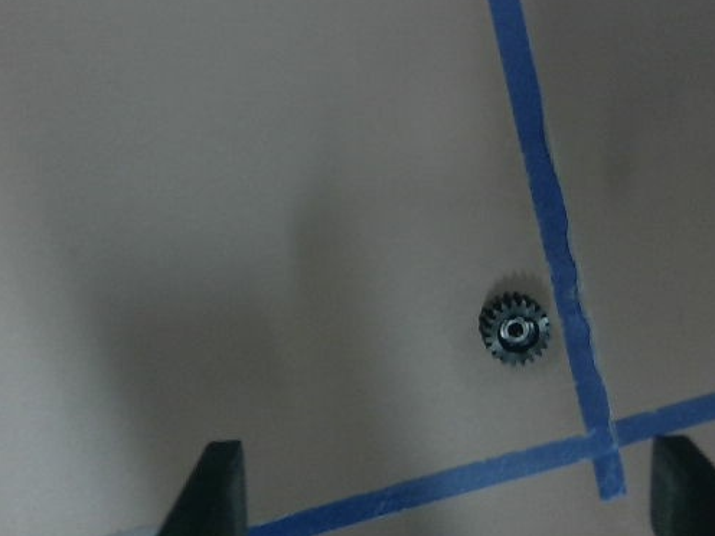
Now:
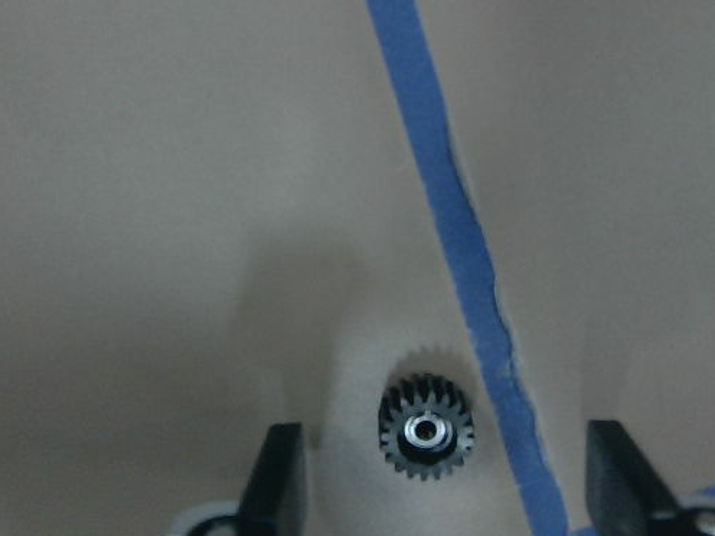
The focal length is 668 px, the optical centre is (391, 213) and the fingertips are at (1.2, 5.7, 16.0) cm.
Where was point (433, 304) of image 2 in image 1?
[523, 241]
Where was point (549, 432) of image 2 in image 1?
[600, 343]
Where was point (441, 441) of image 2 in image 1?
[526, 338]
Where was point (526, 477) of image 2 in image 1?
[581, 376]
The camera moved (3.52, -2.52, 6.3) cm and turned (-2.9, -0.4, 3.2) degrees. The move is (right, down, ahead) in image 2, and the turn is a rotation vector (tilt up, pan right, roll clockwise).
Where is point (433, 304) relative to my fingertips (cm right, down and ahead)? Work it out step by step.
Match in image 1: (523, 241)
Lens distortion: small
With the camera's turn undone = (523, 241) rotated by (2.9, 0.4, -3.2) degrees = (528, 200)
Parallax in y = 200 − 304 = -104 px
Pixels from centre = 200 − 213 = -13 px
Depth = (focal length × move down − pixels from centre × move ahead) / parallax = (668 × (-2.52) − (-13) × 6.3) / (-104) = (-1683.36 − (-81.9)) / (-104) = -1601.46 / (-104) = 15.4 cm
Right of the camera = (x − centre x) × depth / focal length = (433 − 391) × 15.4 / 668 = 1.0 cm
Down from the camera = (y − centre y) × depth / focal length = (304 − 213) × 15.4 / 668 = 2.1 cm
Offset = (right, down, depth) − fingertips = (1.0, 2.1, 15.4) − (1.2, 5.7, 16.0) = (-0.2, -3.6, -0.6) cm
Is that point where the fingertips would close? no
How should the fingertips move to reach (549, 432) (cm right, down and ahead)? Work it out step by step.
Match in image 1: (600, 343)
Lens distortion: small
With the camera's turn undone = (600, 343) rotated by (2.9, 0.4, -3.2) degrees = (609, 297)
Parallax in y = 297 − 432 = -135 px
Pixels from centre = 297 − 213 = 84 px
Depth = (focal length × move down − pixels from centre × move ahead) / parallax = (668 × (-2.52) − 84 × 6.3) / (-135) = (-1683.36 − 529.2) / (-135) = -2212.56 / (-135) = 16.4 cm
Right of the camera = (x − centre x) × depth / focal length = (549 − 391) × 16.4 / 668 = 3.9 cm
Down from the camera = (y − centre y) × depth / focal length = (432 − 213) × 16.4 / 668 = 5.4 cm
Offset = (right, down, depth) − fingertips = (3.9, 5.4, 16.4) − (1.2, 5.7, 16.0) = (2.7, -0.3, 0.4) cm
Is that point where the fingertips would close? maybe
